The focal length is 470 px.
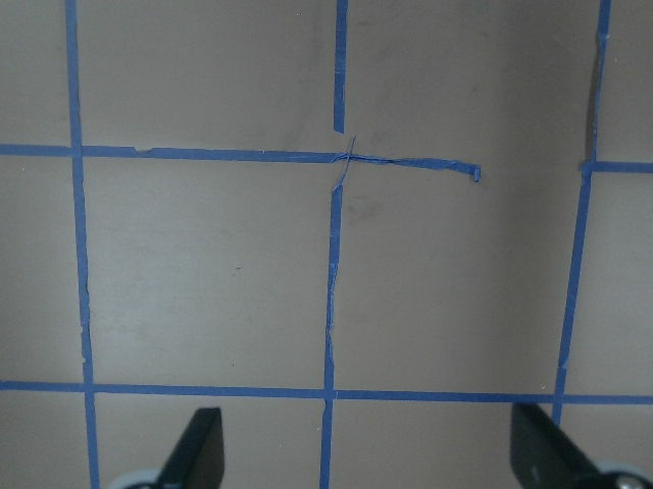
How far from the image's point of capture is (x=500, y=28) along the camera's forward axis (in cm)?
42.5

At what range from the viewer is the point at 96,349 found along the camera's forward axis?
47.4 centimetres

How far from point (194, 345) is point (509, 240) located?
1.074 feet

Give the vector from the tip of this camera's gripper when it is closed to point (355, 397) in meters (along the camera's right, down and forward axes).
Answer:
(0.016, 0.098, 0.325)

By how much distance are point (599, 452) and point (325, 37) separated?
505mm

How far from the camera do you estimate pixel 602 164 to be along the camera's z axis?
1.465 feet

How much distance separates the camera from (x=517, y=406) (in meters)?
0.140

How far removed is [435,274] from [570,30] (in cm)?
25.4

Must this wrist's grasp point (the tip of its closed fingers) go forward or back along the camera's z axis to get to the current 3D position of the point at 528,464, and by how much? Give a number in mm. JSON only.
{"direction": "back", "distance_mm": 28}

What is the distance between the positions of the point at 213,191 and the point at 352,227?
0.447 ft

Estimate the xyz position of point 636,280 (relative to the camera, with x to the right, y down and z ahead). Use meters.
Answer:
(0.305, 0.034, 0.467)

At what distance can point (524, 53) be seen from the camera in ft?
1.406

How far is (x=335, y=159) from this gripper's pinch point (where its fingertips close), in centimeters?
31.5

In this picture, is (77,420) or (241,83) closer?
(241,83)

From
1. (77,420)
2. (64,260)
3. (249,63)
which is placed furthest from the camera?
(77,420)

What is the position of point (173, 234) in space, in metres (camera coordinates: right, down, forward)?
(-0.148, -0.011, 0.455)

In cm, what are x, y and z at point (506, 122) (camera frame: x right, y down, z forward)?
(16.6, -11.5, 43.9)

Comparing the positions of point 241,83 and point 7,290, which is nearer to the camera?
point 241,83

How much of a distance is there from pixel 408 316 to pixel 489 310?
0.080 meters

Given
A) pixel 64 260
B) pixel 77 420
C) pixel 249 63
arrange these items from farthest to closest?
pixel 77 420 → pixel 64 260 → pixel 249 63

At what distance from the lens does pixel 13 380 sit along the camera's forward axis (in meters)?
0.479

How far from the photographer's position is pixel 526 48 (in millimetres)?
428

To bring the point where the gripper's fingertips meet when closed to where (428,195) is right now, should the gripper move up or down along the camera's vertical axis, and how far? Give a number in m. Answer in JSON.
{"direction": "up", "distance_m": 0.106}

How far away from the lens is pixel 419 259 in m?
0.461

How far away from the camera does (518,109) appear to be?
1.434 ft

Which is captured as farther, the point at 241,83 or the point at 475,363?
the point at 475,363

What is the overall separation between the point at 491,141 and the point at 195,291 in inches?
12.50
